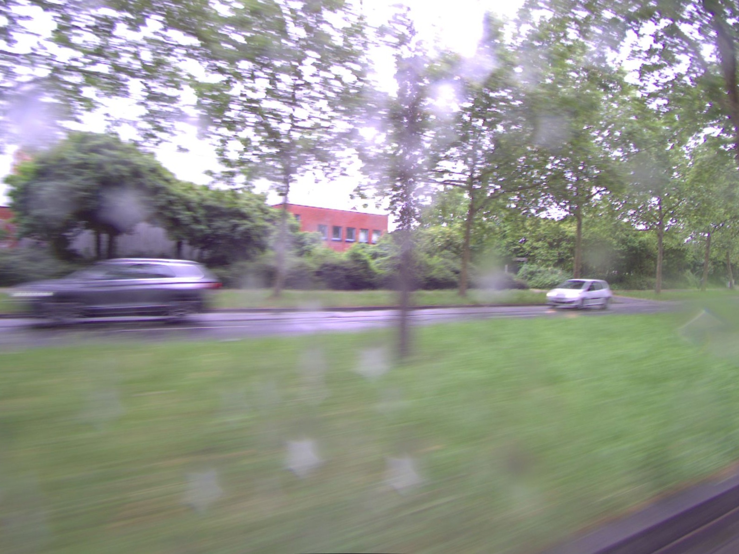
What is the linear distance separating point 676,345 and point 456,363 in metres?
3.40

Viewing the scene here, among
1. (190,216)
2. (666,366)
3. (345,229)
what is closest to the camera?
(666,366)

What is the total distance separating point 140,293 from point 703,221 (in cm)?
5312

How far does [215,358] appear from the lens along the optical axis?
6.38m

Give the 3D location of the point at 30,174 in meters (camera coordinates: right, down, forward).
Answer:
(-16.05, -4.68, 21.06)

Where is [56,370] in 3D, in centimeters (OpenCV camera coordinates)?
(-356, 102, 505)

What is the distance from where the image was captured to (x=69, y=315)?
10555mm

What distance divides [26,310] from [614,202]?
35.2m

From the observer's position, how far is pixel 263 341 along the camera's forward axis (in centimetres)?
728

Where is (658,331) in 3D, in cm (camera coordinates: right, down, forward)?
(486, 89, 782)

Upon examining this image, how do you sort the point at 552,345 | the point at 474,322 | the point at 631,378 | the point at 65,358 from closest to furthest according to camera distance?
the point at 631,378, the point at 65,358, the point at 552,345, the point at 474,322

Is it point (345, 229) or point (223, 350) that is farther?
point (345, 229)

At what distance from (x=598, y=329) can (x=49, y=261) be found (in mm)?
23039

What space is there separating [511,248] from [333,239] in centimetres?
1932

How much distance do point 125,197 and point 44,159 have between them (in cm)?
358

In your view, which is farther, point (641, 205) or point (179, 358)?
point (641, 205)

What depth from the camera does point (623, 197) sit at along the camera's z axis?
3357 cm

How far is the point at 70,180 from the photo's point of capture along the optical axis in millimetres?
20395

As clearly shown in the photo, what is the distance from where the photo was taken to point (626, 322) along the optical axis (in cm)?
919

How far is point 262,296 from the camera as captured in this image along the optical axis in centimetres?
1810

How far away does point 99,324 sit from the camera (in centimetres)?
1062

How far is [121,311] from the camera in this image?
35.8 ft

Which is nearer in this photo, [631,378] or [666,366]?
[631,378]
